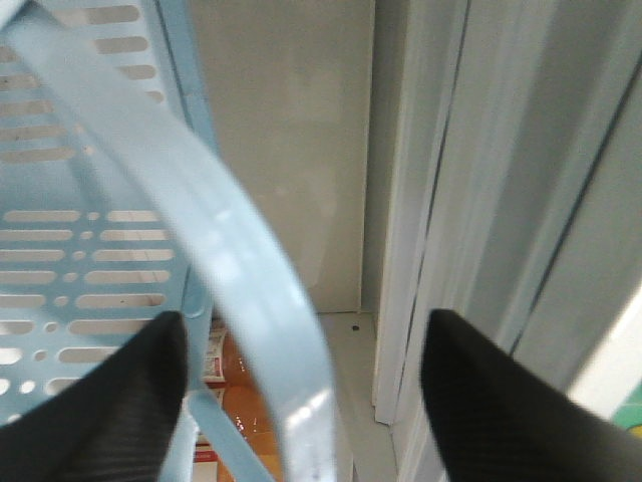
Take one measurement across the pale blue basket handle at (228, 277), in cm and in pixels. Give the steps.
Actual span ~ 9.3 cm
Endpoints: (75, 37), (333, 441)
Apparent span = sqrt((333 - 75)**2 + (441 - 37)**2) = 479 px
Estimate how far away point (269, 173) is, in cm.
53.3
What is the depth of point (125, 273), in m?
0.287
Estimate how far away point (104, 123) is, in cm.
8.4
